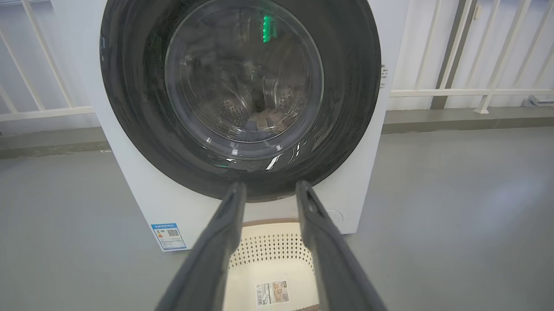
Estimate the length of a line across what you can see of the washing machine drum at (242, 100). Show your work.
Physical size ≈ 44.4 cm
Endpoints: (109, 100), (376, 100)
Apparent size = 376 - 109 = 267 px
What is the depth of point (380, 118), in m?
0.432
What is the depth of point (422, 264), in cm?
53.0
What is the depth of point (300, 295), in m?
0.476
